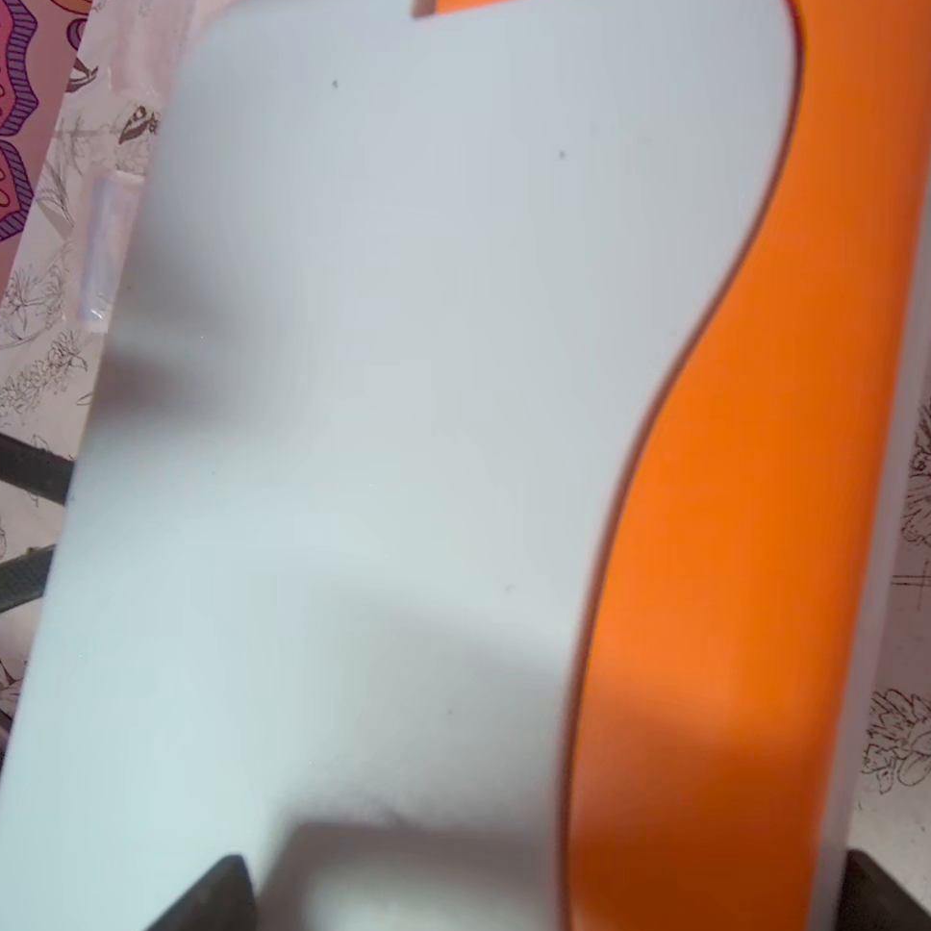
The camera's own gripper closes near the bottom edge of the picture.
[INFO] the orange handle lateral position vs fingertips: right 24 mm
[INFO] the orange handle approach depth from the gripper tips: 7 mm
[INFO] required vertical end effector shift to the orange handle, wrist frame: up 61 mm
